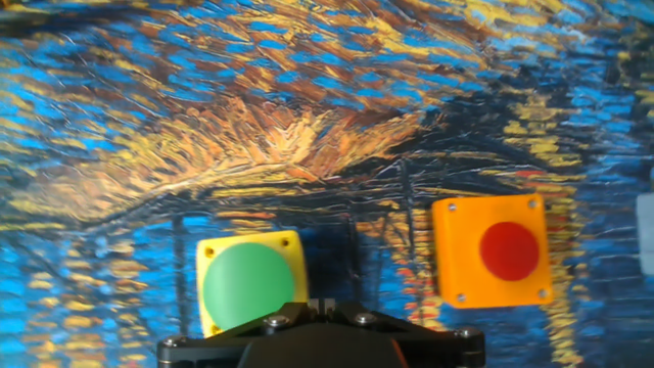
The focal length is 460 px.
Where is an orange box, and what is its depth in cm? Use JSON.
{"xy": [488, 228], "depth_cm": 31.1}
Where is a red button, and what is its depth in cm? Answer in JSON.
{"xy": [509, 244], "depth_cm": 30.8}
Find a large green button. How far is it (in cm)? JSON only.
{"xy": [248, 286], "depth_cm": 29.7}
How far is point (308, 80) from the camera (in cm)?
40.6
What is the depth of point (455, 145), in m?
0.403
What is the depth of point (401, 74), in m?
0.409
